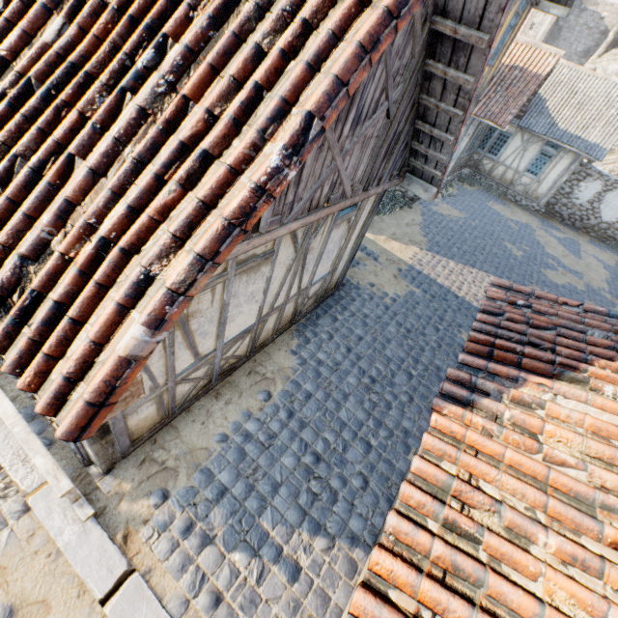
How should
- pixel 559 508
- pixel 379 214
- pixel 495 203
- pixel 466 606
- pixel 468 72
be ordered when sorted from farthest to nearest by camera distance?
pixel 495 203 → pixel 379 214 → pixel 468 72 → pixel 559 508 → pixel 466 606

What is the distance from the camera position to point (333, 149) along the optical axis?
305 centimetres

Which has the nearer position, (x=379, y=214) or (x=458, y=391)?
(x=458, y=391)

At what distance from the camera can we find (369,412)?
221 inches

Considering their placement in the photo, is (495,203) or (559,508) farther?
(495,203)

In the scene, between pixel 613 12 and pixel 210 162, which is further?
pixel 613 12

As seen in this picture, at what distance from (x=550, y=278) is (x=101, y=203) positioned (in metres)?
15.1

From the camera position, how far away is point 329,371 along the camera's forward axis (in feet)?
19.7

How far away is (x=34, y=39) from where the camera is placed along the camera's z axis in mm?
2117

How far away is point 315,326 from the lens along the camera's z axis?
6.70 meters

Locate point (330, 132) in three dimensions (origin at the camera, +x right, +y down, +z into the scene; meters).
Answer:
(0.20, -1.62, 2.83)

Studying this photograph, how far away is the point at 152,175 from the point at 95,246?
1.63 ft

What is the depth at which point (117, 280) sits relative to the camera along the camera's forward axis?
1637mm

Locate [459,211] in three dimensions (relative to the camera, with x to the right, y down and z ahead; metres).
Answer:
(7.09, -4.58, 14.59)

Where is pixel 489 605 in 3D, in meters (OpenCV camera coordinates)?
(0.77, 1.27, 1.33)

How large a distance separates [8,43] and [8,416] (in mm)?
3112

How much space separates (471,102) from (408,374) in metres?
4.80

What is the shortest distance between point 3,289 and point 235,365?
3740mm

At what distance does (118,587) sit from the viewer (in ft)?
10.5

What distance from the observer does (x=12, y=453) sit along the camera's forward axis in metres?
3.71

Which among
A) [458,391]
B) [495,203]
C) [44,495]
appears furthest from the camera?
[495,203]

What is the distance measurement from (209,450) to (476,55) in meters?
5.66

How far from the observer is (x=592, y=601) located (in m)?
1.31
